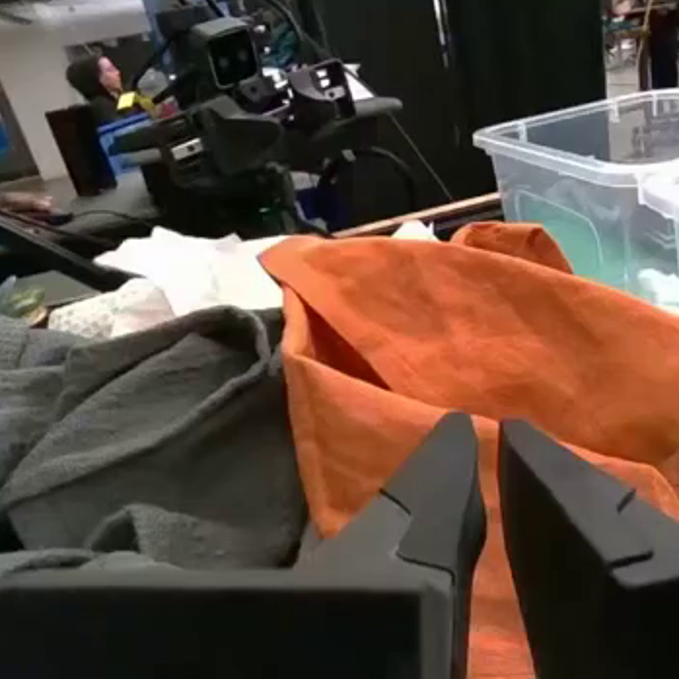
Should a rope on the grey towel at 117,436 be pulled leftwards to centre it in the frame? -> no
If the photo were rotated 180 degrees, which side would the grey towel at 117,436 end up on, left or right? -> right
